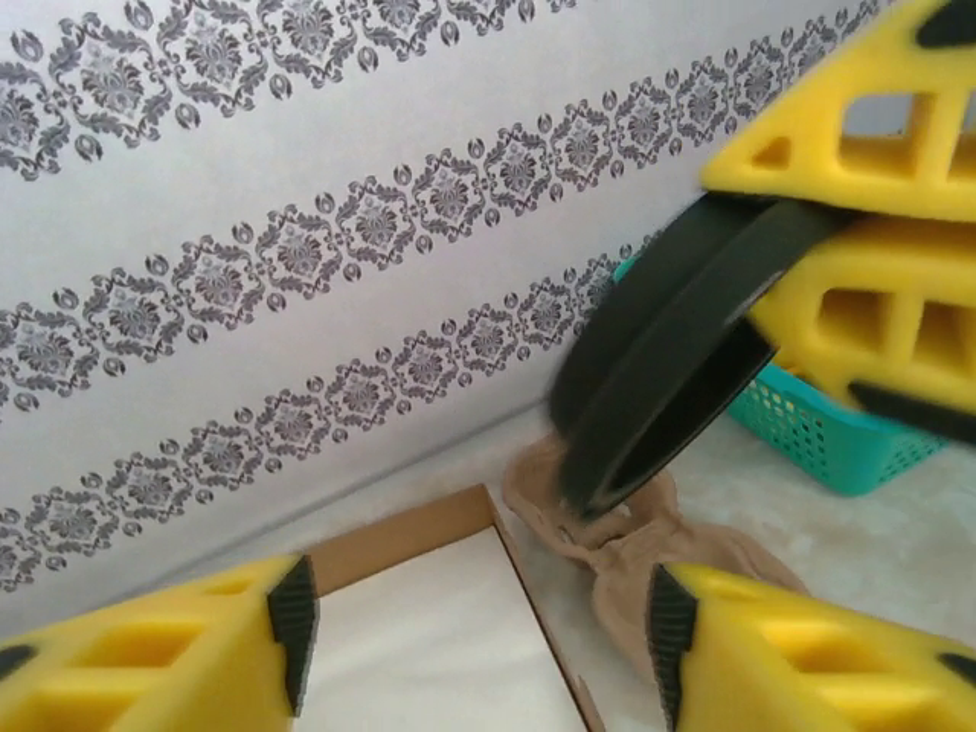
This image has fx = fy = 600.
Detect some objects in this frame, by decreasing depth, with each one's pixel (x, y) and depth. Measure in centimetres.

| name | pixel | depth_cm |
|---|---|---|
| cardboard box | [337, 563] | 41.1 |
| brown cloth | [622, 548] | 35.9 |

